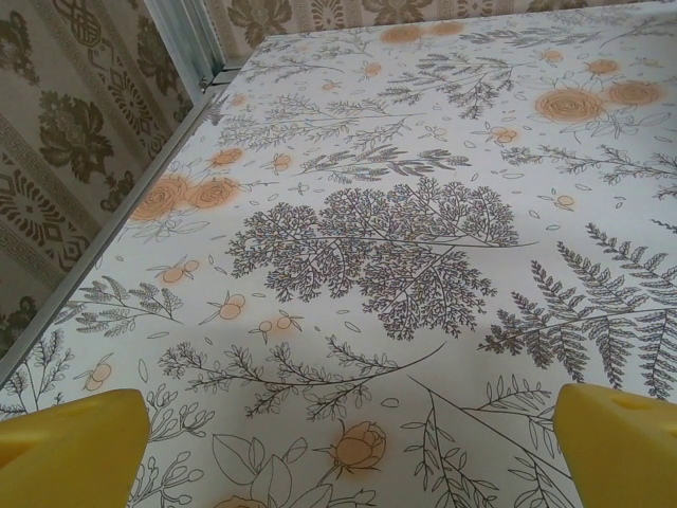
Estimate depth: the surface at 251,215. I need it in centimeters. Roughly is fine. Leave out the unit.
25

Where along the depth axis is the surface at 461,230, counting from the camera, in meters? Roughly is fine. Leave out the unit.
0.22

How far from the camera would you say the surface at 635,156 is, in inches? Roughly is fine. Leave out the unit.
9

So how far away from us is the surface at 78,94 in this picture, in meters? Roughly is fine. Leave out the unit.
0.33

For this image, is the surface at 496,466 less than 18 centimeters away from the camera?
Yep.

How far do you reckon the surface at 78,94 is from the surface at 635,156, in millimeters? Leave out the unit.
396

